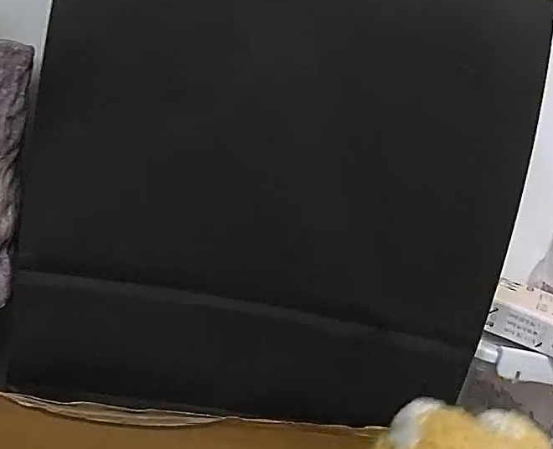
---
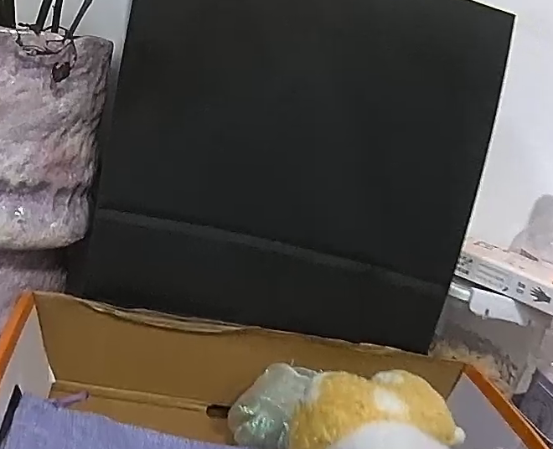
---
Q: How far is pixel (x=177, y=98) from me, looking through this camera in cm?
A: Approximately 39.4 cm.
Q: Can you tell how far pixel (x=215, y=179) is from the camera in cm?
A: Approximately 40.8 cm.
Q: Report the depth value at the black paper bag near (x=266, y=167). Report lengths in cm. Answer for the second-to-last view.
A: Approximately 30.2 cm.
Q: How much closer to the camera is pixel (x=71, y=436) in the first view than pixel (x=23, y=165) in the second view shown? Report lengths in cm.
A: 8.1 cm.
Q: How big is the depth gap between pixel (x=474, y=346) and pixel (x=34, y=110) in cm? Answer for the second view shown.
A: Approximately 11.9 cm.
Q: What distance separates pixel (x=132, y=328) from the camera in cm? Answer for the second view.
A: Approximately 39.6 cm.
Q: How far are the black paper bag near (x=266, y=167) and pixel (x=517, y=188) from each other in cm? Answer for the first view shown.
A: Approximately 13.3 cm.
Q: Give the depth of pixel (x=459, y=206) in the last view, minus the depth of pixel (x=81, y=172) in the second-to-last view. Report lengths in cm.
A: 13.5 cm.
